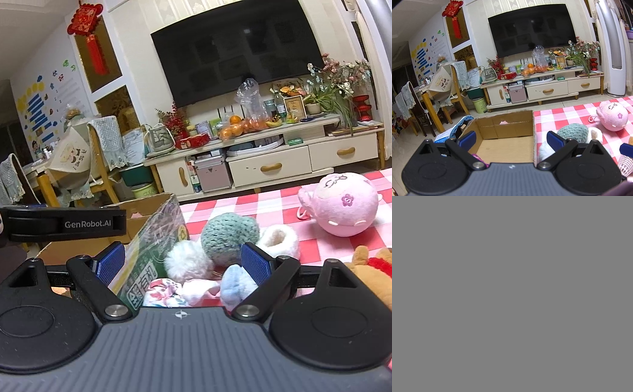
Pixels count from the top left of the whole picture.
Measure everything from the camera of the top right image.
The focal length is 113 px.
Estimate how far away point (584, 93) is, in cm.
121.0
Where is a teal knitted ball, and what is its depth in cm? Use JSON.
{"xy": [573, 133], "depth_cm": 21.2}
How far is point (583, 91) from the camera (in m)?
1.221
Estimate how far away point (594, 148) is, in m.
0.070
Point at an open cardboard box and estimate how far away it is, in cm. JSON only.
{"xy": [506, 129], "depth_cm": 34.4}
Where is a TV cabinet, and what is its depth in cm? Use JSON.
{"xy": [542, 90], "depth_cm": 120.3}
